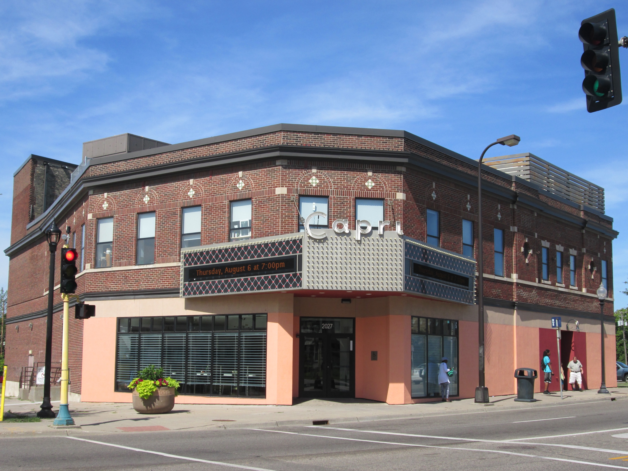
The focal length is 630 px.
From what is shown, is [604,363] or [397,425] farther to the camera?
[604,363]

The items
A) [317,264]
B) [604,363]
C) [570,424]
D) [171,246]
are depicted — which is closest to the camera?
[570,424]

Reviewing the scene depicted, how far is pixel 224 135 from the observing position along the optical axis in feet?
78.0

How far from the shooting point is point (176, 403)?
23.0 metres

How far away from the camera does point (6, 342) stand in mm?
42812

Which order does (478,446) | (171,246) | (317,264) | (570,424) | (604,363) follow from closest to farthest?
(478,446)
(570,424)
(317,264)
(171,246)
(604,363)

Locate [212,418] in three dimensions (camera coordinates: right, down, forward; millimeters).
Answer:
(-2884, 5193, 17984)

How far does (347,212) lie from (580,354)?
19583 millimetres

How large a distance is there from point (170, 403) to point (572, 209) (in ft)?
83.2

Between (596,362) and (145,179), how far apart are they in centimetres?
2702

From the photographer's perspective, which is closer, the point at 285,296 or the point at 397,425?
the point at 397,425

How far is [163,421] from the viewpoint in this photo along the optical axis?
56.3ft

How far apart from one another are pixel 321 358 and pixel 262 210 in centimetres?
585

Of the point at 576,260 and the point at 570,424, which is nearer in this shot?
the point at 570,424

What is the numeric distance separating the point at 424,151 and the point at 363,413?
34.4ft

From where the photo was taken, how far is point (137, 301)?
81.5 ft

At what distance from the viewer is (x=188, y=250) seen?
23.6 metres

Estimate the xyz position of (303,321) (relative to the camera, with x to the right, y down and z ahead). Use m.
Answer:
(-0.39, 3.15, 23.20)

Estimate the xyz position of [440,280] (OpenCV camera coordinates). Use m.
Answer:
(4.67, 1.66, 23.41)

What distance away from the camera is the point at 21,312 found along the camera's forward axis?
39688 mm

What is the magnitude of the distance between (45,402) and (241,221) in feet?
29.5

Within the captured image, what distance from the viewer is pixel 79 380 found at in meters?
25.6

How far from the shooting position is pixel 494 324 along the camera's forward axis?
27969mm
